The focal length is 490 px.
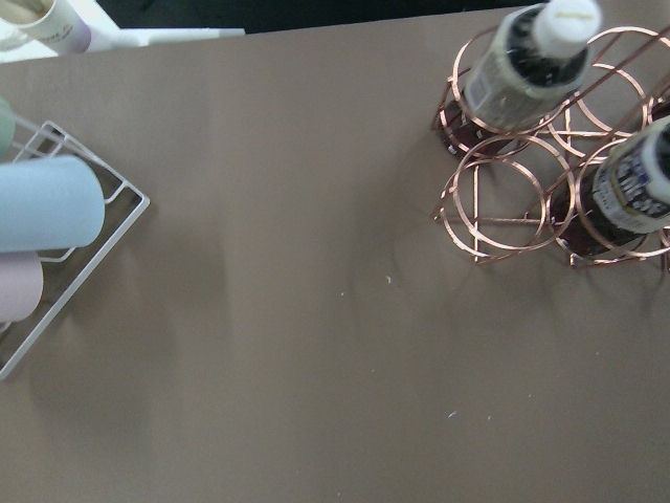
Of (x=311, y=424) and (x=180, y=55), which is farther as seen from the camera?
(x=180, y=55)

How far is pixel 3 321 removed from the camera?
378 millimetres

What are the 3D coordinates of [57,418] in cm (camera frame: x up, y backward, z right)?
(-15.5, -45.9, -26.3)

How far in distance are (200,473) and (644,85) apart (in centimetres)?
55.9

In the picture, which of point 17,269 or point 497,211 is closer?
point 17,269

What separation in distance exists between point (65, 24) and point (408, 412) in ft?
1.80

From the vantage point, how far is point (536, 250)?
458mm

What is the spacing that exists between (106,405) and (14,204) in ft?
0.71

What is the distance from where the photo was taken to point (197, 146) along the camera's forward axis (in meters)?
0.48

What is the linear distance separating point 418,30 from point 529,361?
0.34 metres

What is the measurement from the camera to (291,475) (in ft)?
1.46

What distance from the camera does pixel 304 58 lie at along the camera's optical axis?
0.48 meters

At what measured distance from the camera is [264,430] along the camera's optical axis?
0.45 meters

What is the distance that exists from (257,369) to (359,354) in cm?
9.7

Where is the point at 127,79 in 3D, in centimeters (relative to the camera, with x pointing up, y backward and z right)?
(17.6, -49.0, -21.0)

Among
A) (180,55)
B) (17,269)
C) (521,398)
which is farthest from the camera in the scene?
(180,55)

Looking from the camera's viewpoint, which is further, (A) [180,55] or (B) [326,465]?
(A) [180,55]

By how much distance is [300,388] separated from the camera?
453 millimetres

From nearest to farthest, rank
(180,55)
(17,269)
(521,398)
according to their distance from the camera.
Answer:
(17,269)
(521,398)
(180,55)

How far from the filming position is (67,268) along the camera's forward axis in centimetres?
47.2

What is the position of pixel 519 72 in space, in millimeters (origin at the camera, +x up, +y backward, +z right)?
(110, -296, 112)

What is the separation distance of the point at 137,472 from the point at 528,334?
384mm

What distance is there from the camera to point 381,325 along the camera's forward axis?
0.46 metres
